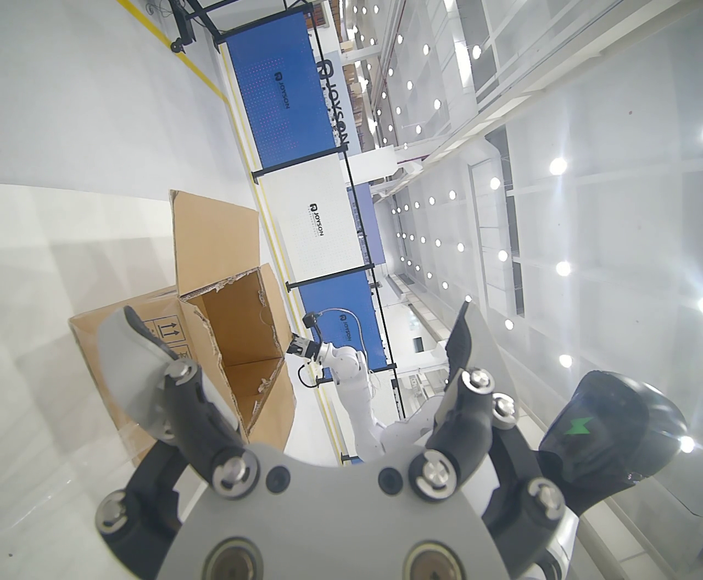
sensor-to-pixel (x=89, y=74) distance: 3.5 ft.
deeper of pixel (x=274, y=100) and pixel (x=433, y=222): Pixel (x=433, y=222).
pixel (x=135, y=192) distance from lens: 4.2 ft.
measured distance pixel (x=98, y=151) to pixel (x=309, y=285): 8.3 ft.
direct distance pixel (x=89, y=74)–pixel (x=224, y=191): 4.0 ft.
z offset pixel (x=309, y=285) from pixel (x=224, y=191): 3.9 ft.
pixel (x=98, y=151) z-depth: 3.6 ft.
